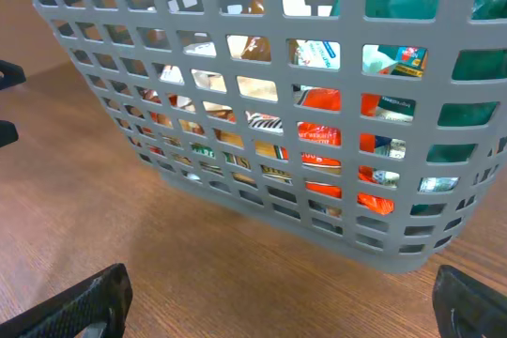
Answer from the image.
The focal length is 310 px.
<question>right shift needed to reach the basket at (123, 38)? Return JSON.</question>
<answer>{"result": false}</answer>
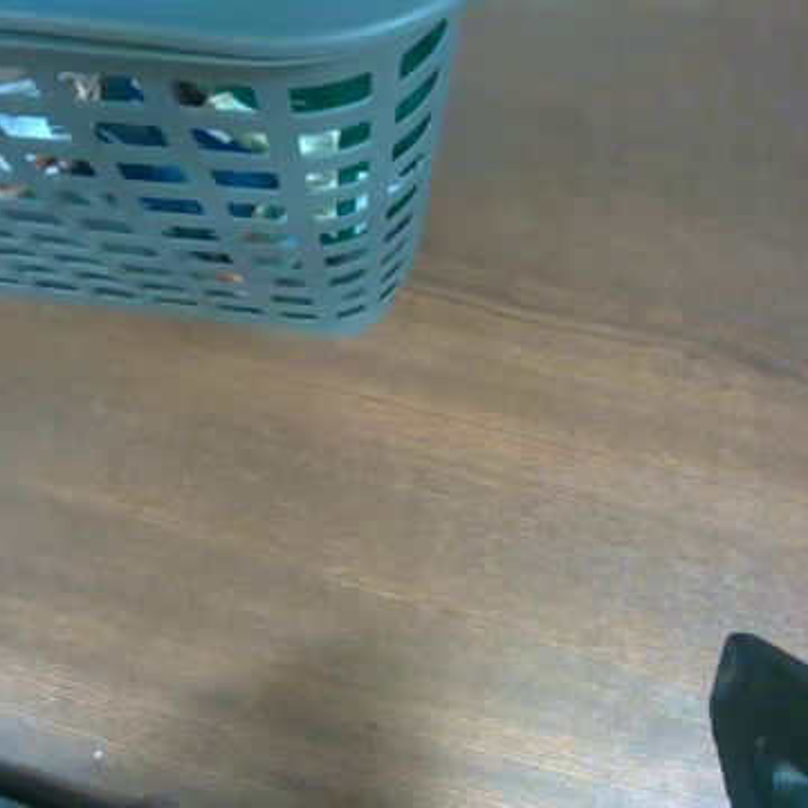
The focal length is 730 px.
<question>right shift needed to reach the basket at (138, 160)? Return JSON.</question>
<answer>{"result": false}</answer>
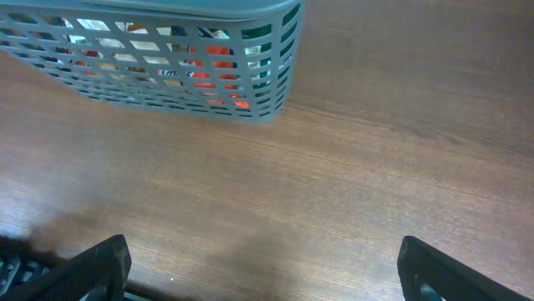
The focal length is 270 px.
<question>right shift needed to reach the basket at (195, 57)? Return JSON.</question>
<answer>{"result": false}</answer>
